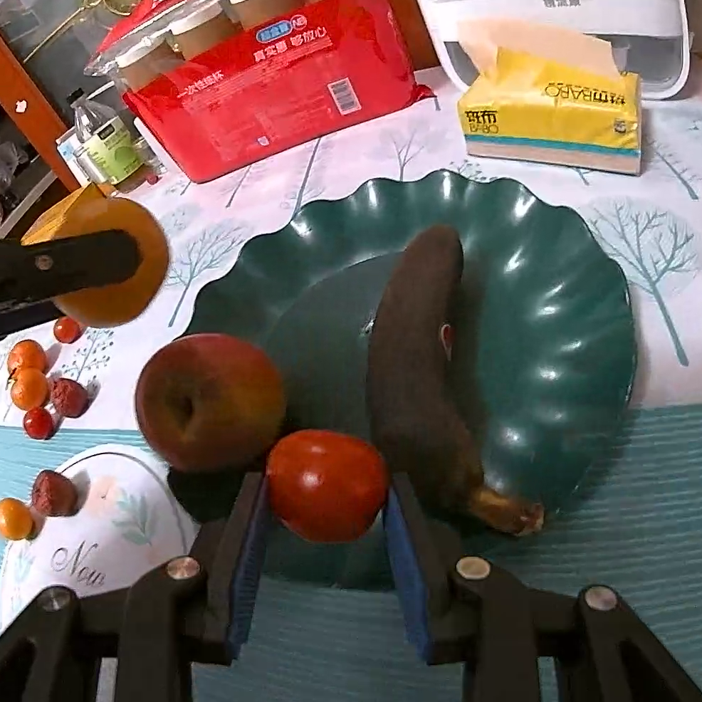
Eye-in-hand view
Would shoving the red apple leftward bring it closer to the middle of the picture?
A. no
B. yes
Answer:
A.
If a radar at the camera scanned the scene, which of the red tomato at (327, 483) or the red apple would give the longer echo delay?
A. the red apple
B. the red tomato
Answer:
A.
Suppose scene points in front of the lens get negative z values. Which object's z is the minimum of the two, the dark overripe banana or the red tomato at (327, 483)?
A. the dark overripe banana
B. the red tomato
Answer:
A.
To separate the dark overripe banana from the red apple by inserting the gripper between them, on which side of the red apple does it enter in the image, right or left?
A. right
B. left
Answer:
A.
If the left arm grips the red apple across its width and the right arm grips the red tomato at (327, 483) the same way, which arm's gripper is open narrower, left arm or right arm?
A. right arm
B. left arm
Answer:
A.
